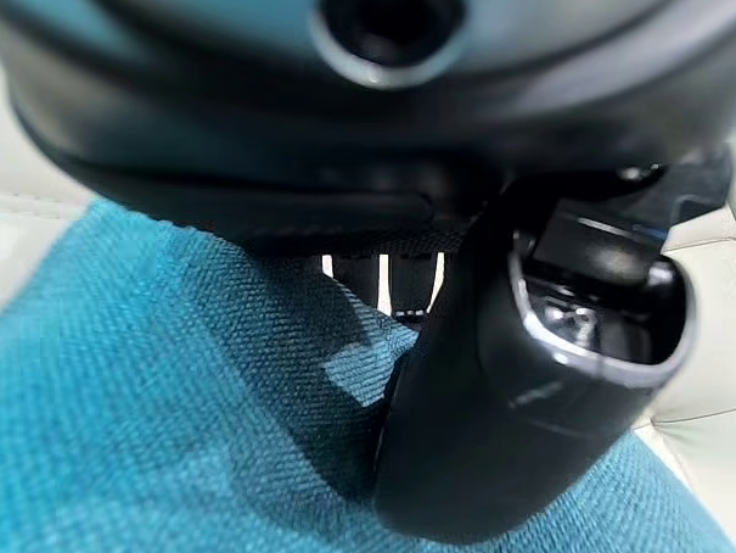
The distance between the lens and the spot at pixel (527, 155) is 59 mm.
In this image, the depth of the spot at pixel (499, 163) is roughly 61 mm.
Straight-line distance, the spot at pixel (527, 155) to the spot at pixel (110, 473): 99 mm.
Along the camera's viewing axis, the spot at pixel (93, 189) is 68 mm out.
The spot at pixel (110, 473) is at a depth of 76 mm.
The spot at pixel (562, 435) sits 59 mm from the camera.
